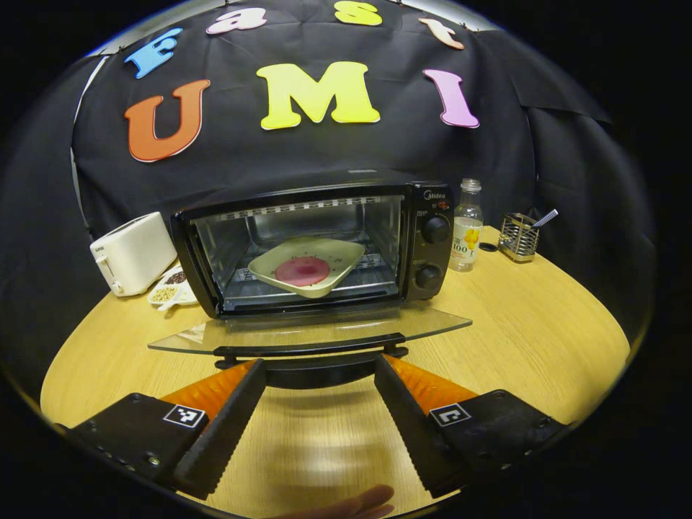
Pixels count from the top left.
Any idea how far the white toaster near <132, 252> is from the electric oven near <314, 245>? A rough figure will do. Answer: 387 millimetres.
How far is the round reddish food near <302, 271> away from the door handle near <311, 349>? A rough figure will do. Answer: 180 millimetres.
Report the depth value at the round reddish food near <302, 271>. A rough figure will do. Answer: 310 millimetres.
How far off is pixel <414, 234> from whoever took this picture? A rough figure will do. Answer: 244 millimetres.
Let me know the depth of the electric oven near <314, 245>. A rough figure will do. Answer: 384 millimetres.
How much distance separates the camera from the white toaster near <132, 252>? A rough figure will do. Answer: 320 millimetres.
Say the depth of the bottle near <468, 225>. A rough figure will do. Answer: 345 millimetres.
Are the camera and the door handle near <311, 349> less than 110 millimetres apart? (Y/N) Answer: N.
